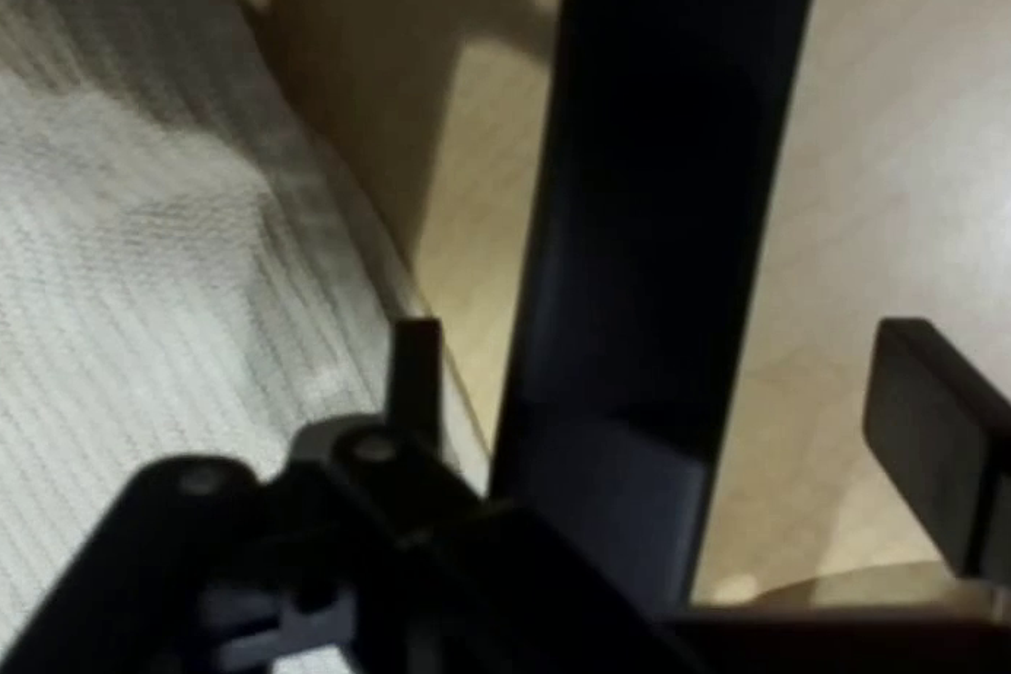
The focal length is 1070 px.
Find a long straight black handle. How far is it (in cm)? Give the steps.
Location: (636, 451)
Edge pixels: (537, 197), (758, 243)
Size in the image = √((758 - 537)² + (243 - 197)²) = 226 px
Real size ≈ 3.1 cm
Distance from the camera = focal length × real size / size in the image = 1070 × 3.1 / 226 = 14.7 cm
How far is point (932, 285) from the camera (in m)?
0.214
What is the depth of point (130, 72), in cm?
21.1
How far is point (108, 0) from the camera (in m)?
0.207
